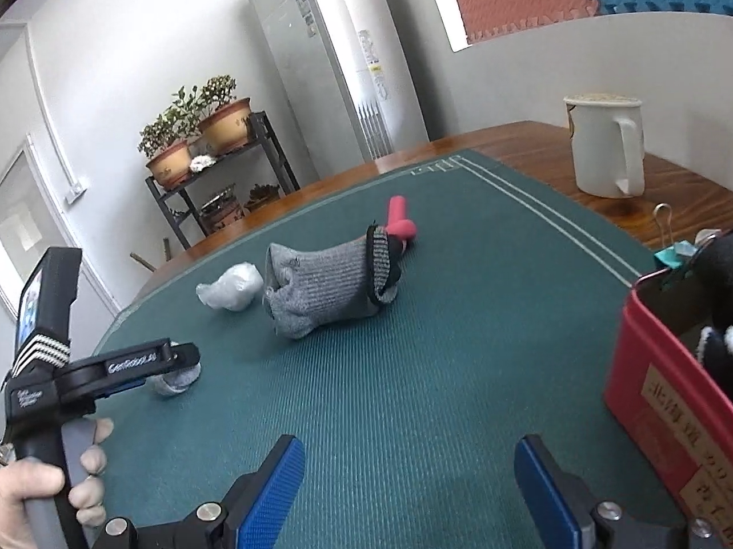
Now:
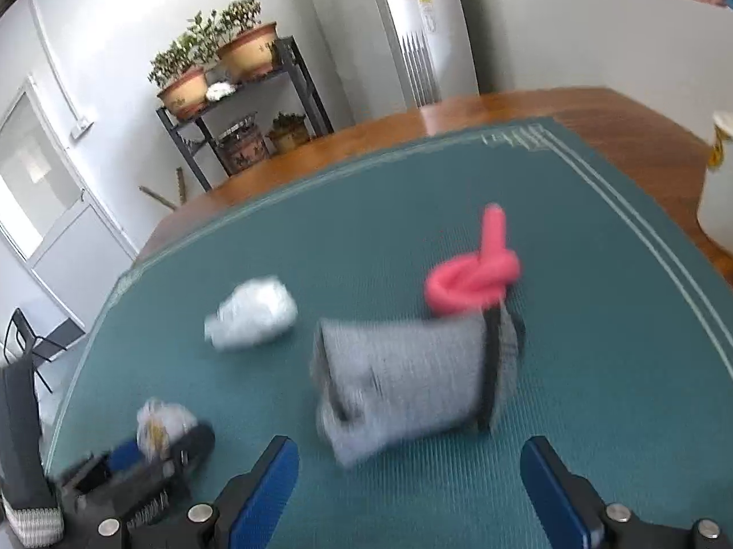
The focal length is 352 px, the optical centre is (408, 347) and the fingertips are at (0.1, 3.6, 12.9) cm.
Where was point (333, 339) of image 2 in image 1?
[276, 248]
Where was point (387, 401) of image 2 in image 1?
[306, 276]
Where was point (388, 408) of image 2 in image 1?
[307, 281]
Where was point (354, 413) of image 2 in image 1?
[284, 282]
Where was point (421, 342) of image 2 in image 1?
[329, 250]
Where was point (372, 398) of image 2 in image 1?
[296, 273]
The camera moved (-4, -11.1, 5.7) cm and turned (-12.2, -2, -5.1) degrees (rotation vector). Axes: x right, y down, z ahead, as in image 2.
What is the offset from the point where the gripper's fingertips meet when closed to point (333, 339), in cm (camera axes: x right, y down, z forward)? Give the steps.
Match in image 1: (276, 248)
Lens distortion: too large to triangulate
Estimated depth ≈ 13.7 cm
Right of the camera = (x − centre x) × depth ÷ focal length = (333 − 408) × 13.7 ÷ 352 = -2.9 cm
Down from the camera = (y − centre y) × depth ÷ focal length = (339 − 347) × 13.7 ÷ 352 = -0.3 cm
From the fingertips = (right, down, depth) − fingertips = (-2.9, -0.3, 13.7) − (0.1, 3.6, 12.9) = (-3.0, -3.9, 0.8) cm
Between the fingers? no
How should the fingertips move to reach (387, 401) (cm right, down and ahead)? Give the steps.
Match in image 1: (306, 276)
Lens distortion: small
Without the rotation = (306, 276) rotated by (12.2, 2, 5.1) degrees = (323, 185)
Disparity in y = 185 − 401 = -216 px
Pixels from centre = 185 − 347 = -162 px
Depth = (focal length × move down − pixels from centre × move ahead) ÷ disparity = (352 × (-11.1) − (-162) × 5.7) ÷ (-216) = (-3907.2 − (-923.4)) ÷ (-216) = -2983.8 ÷ (-216) = 13.8 cm
Right of the camera = (x − centre x) × depth ÷ focal length = (387 − 408) × 13.8 ÷ 352 = -0.8 cm
Down from the camera = (y − centre y) × depth ÷ focal length = (401 − 347) × 13.8 ÷ 352 = 2.1 cm
From the fingertips = (right, down, depth) − fingertips = (-0.8, 2.1, 13.8) − (0.1, 3.6, 12.9) = (-0.9, -1.5, 0.9) cm
Between the fingers? maybe
